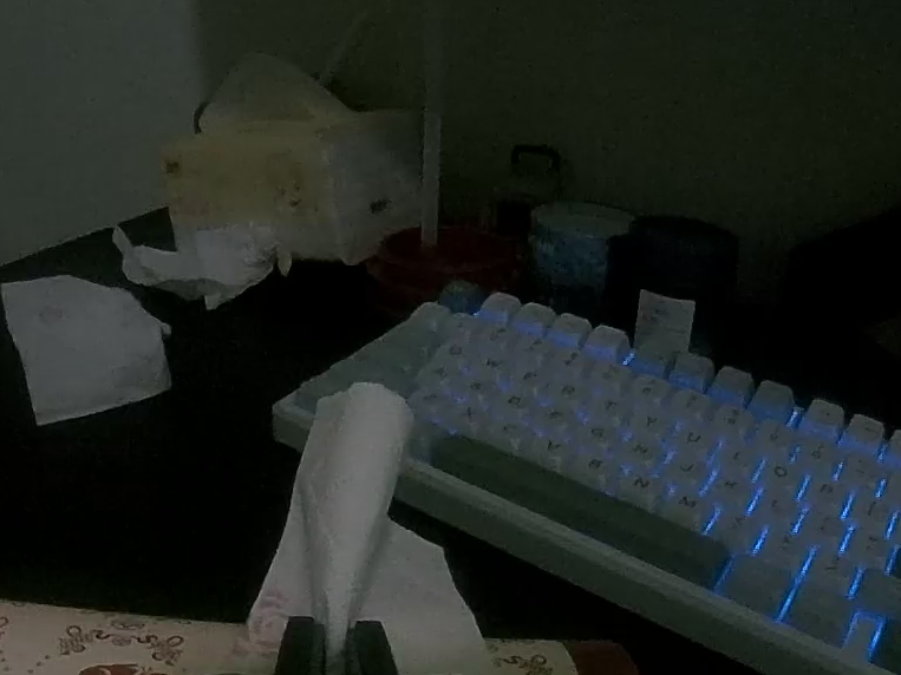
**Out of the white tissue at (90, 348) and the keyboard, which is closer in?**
The keyboard.

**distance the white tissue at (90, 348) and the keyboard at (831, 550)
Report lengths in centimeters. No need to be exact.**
Around 34cm.

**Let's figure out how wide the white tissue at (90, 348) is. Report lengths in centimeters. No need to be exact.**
Around 7cm.

